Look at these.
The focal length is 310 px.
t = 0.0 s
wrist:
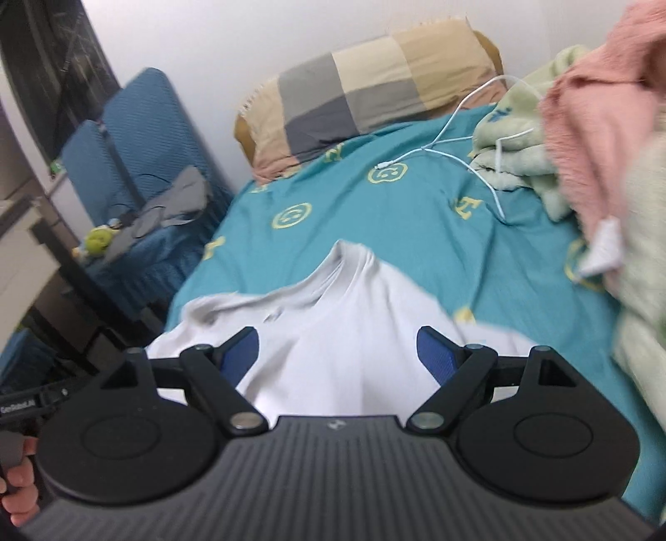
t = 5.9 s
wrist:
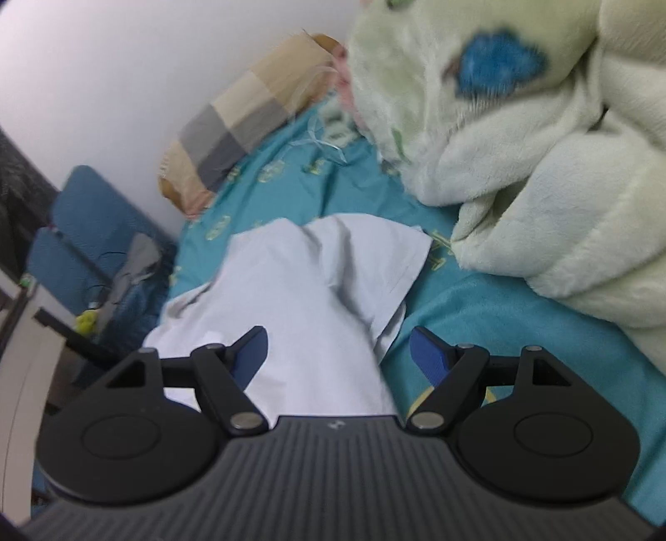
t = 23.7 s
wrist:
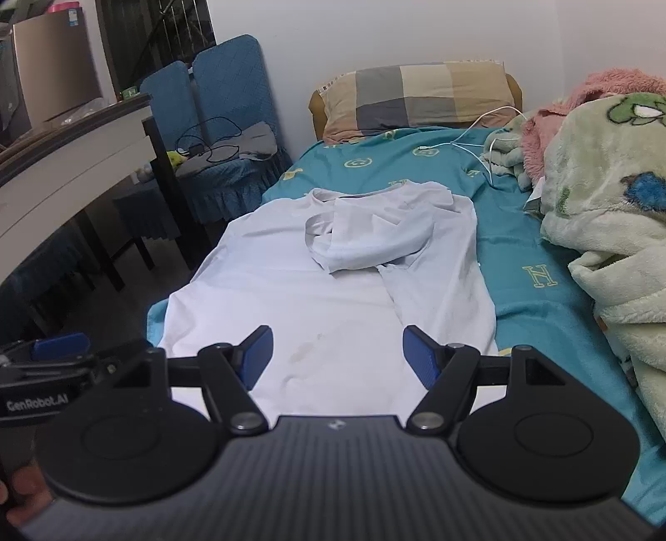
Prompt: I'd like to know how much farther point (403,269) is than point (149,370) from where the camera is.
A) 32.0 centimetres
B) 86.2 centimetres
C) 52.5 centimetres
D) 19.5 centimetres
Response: A

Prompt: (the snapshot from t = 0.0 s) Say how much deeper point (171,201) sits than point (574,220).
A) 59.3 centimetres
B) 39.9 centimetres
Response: A

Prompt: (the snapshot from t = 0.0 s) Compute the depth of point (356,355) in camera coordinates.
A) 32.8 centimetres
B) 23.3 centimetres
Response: B

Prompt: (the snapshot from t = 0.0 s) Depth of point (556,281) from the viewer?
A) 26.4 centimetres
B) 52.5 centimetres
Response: A

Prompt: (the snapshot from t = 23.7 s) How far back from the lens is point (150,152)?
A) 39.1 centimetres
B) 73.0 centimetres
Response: B

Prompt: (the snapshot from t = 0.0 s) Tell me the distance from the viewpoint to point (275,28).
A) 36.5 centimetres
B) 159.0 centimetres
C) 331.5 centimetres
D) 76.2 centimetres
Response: D

